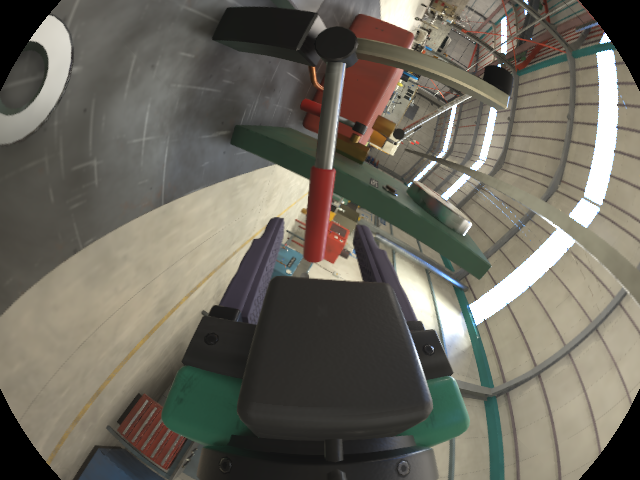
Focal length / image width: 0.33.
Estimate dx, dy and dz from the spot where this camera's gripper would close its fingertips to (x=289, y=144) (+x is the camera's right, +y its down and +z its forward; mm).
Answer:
(-39, -116, 86)

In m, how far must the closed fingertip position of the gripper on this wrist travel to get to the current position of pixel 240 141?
0.190

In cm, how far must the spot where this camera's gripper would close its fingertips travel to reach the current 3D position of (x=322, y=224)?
2.7

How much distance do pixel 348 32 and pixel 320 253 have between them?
204 mm

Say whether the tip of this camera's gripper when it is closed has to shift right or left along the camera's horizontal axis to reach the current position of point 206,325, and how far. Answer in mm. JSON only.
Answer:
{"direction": "left", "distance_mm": 35}

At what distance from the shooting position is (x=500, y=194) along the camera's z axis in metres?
9.377

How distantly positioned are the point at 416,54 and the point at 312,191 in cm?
14.8

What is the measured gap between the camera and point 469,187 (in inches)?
519.04

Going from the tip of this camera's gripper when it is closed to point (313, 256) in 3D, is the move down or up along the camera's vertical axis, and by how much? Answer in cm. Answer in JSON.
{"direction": "down", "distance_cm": 2.4}

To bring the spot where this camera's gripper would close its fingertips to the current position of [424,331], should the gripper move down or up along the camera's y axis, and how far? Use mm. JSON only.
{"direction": "down", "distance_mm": 39}

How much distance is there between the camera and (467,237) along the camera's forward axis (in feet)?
0.985

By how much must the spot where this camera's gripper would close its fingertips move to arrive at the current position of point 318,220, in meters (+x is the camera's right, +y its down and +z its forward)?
(-0.001, -0.010, 0.023)

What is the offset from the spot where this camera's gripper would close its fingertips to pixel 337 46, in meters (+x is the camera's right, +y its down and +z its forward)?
(0.014, -0.143, -0.052)

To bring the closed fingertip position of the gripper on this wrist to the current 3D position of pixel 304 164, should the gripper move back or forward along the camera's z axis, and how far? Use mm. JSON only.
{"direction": "forward", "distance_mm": 83}

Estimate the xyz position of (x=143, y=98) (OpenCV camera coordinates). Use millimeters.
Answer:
(-145, -116, 103)

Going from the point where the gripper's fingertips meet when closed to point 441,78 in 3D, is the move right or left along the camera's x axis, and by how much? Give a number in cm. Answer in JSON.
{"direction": "right", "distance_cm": 9.7}

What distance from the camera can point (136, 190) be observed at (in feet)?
0.492

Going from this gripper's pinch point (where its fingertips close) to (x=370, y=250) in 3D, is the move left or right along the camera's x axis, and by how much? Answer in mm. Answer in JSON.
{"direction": "right", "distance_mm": 32}

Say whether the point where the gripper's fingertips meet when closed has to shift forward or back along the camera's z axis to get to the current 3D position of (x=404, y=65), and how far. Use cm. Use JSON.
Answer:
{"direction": "back", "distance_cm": 5.0}
